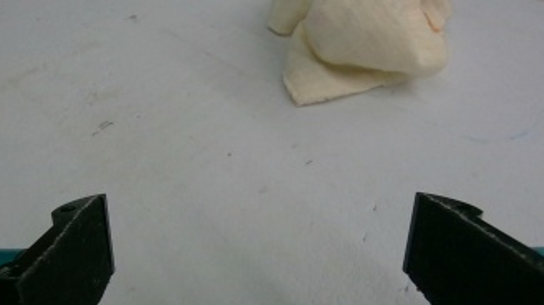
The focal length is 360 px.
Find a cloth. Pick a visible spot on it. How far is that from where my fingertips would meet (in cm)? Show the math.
Where the fingertips would meet: pixel (248, 219), depth ≈ 11.2 cm
Cloth: pixel (367, 42), depth ≈ 20.6 cm
Forward = object depth − fingertip depth = 20.6 − 11.2 = 9.4 cm
Right of the fingertips ≈ 7.6 cm
Down from the fingertips ≈ -9.7 cm
Distance = √(forward² + right² + down²) = √(9.4² + 7.6² + (-9.7)²) = 15.5 cm
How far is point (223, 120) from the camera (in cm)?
22.3
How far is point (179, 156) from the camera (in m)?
0.205
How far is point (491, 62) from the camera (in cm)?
24.7
